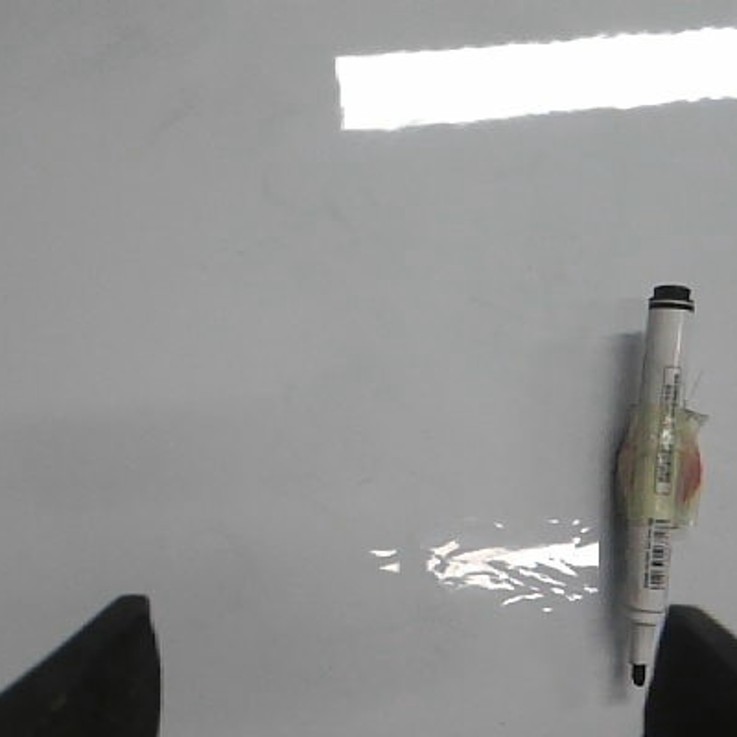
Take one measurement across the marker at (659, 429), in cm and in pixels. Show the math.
Real span ≈ 12.1 cm
Edges: (654, 640), (664, 287)
Span in the image = √((664 - 654)² + (640 - 287)²) = 353 px
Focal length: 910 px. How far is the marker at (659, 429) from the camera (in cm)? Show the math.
Depth = focal length · real span / span in the image = 910 · 12.1 / 353 = 31.2 cm
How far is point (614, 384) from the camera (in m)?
0.338
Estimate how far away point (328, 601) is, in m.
0.320
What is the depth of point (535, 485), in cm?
33.2
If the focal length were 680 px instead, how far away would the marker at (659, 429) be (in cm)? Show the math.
Depth = focal length · real span / span in the image = 680 · 12.1 / 353 = 23.3 cm
